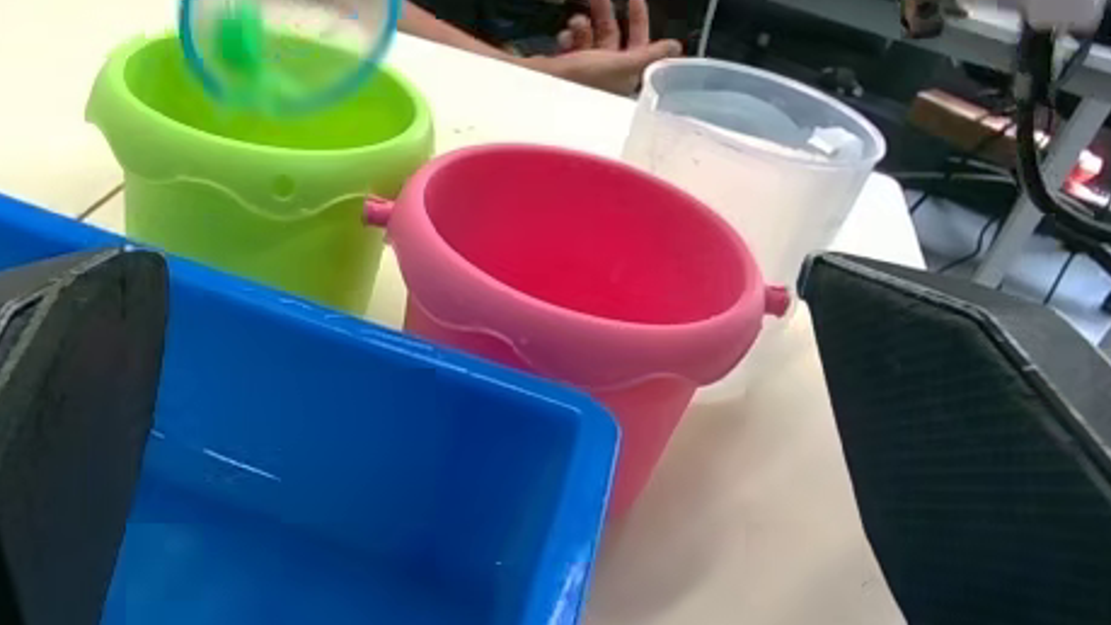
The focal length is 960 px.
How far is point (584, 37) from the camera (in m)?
0.921
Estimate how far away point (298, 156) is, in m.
0.288
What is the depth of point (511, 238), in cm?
33.9
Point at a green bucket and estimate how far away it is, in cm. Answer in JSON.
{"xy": [250, 195], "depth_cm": 29.0}
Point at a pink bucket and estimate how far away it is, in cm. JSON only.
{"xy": [550, 262], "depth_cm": 34.5}
